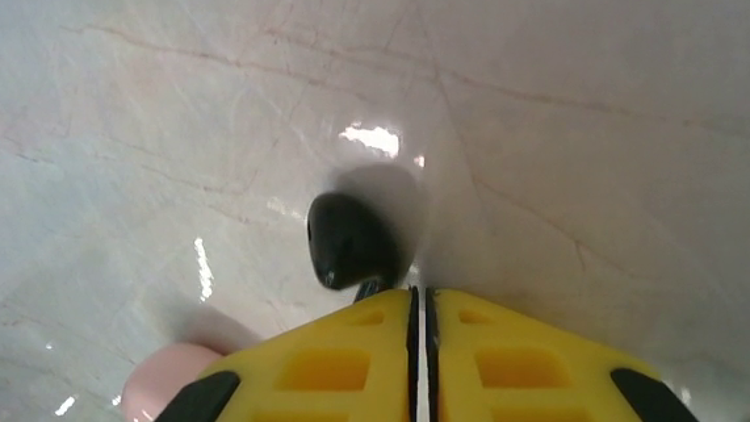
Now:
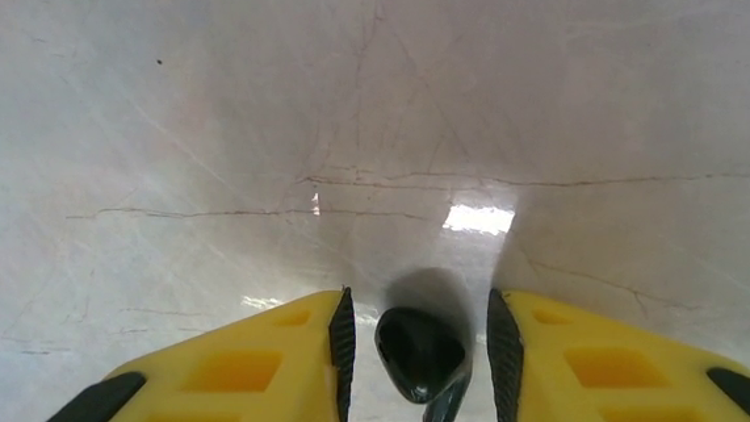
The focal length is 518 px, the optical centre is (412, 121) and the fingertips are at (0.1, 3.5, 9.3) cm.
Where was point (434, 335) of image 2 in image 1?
[362, 229]
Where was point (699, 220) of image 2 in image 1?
[664, 174]
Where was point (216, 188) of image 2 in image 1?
[186, 24]
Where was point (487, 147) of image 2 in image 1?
[450, 33]
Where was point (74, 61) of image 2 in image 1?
out of view
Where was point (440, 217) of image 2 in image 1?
[390, 105]
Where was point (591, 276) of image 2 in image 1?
[534, 211]
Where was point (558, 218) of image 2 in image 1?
[511, 134]
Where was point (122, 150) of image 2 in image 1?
out of view
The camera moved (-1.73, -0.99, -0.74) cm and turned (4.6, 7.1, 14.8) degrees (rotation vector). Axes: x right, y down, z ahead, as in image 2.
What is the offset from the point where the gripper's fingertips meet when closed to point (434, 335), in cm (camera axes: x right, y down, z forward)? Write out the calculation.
Match in image 1: (362, 229)
Lens distortion: small
With the camera's turn undone = (362, 229) rotated by (-4.6, -7.1, -14.8) degrees = (331, 293)
Parallax in x = 331 - 434 = -103 px
Pixels from centre = 331 - 412 = -81 px
Depth = (focal length × move right - pixels from centre × move ahead) / parallax = (518 × (-1.73) - (-81) × (-0.74)) / (-103) = (-896.14 - 59.94) / (-103) = -956.08 / (-103) = 9.3 cm
Right of the camera = (x - centre x) × depth / focal length = (434 - 412) × 9.3 / 518 = 0.4 cm
Down from the camera = (y - centre y) × depth / focal length = (335 - 121) × 9.3 / 518 = 3.8 cm
Offset = (right, down, depth) - fingertips = (0.4, 3.8, 9.3) - (0.1, 3.5, 9.3) = (0.3, 0.3, 0.0) cm
Is that point where the fingertips would close? yes
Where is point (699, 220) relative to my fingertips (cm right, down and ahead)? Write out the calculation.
Match in image 1: (664, 174)
Lens distortion: small
With the camera's turn undone = (664, 174) rotated by (-4.6, -7.1, -14.8) degrees = (601, 157)
Parallax in x = 601 - 699 = -98 px
Pixels from centre = 601 - 412 = 189 px
Depth = (focal length × move right - pixels from centre × move ahead) / parallax = (518 × (-1.73) - 189 × (-0.74)) / (-98) = (-896.14 - (-139.86)) / (-98) = -756.28 / (-98) = 7.7 cm
Right of the camera = (x - centre x) × depth / focal length = (699 - 412) × 7.7 / 518 = 4.3 cm
Down from the camera = (y - centre y) × depth / focal length = (220 - 121) × 7.7 / 518 = 1.5 cm
Offset = (right, down, depth) - fingertips = (4.3, 1.5, 7.7) - (0.1, 3.5, 9.3) = (4.2, -2.0, -1.6) cm
Is that point where the fingertips would close? no
